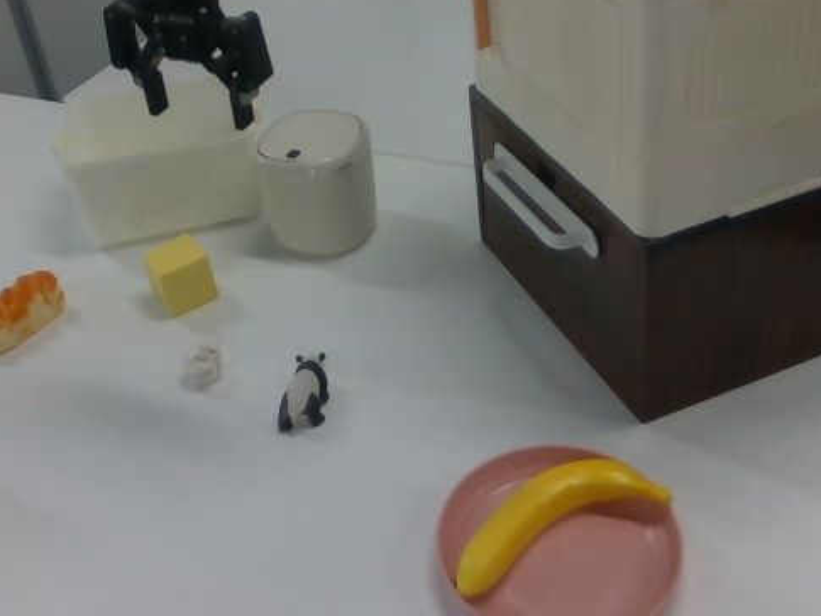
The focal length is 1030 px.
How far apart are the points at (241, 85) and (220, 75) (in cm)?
1.9
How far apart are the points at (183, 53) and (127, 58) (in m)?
0.070
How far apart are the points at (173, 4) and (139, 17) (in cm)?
6.4
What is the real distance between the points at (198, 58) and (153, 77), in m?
0.078
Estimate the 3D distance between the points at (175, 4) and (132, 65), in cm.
11.2
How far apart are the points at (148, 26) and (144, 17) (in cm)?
0.8
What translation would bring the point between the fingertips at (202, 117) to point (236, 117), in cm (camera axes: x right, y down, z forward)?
3.4, 0.3, -3.4
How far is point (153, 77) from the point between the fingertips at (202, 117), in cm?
5.6
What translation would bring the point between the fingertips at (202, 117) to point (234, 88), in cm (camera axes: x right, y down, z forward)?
3.6, -1.9, -5.4
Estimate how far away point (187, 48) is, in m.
0.852
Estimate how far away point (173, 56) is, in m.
0.875
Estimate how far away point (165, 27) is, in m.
0.861
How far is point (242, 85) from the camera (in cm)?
86.4
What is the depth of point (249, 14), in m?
0.839
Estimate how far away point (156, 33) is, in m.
0.857
